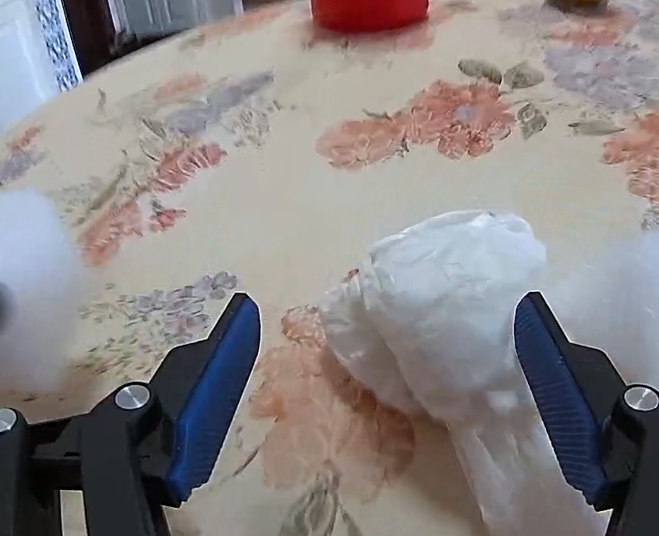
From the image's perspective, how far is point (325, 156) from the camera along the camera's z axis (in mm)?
295

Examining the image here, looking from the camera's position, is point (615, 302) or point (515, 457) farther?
point (615, 302)

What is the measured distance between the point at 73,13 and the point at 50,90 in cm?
137.4

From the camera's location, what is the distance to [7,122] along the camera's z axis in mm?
1513

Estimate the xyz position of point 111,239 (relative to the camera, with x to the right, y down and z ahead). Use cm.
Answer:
(-12.8, -1.2, 26.2)

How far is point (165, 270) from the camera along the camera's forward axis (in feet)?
0.782

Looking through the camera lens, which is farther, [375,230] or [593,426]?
[375,230]

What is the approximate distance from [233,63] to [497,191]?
315mm

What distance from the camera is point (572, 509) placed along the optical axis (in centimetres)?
10.6

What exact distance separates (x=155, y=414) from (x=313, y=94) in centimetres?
32.7

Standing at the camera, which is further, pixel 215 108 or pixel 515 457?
pixel 215 108

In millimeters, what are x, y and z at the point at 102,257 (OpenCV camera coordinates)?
(-129, -2, 252)

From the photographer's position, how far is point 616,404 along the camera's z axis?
71 mm

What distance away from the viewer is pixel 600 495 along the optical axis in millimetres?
61

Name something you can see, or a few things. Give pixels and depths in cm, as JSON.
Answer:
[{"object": "crumpled white plastic bag", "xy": [447, 317], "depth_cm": 12.7}]

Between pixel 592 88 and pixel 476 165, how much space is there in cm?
15.5

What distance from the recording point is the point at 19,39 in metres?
1.456

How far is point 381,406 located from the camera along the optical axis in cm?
17.2
